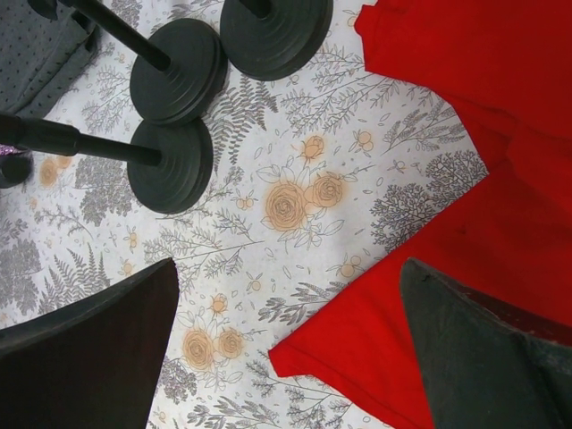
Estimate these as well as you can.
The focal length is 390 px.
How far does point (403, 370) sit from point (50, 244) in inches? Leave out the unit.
18.3
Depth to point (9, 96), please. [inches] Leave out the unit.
21.0
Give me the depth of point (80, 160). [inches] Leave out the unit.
19.1
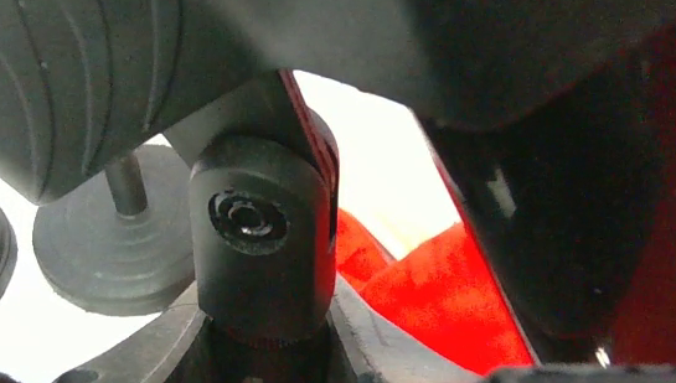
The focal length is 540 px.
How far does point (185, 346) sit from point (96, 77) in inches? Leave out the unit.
1.8
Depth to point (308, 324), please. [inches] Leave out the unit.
4.0
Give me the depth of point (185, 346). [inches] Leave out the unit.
3.4
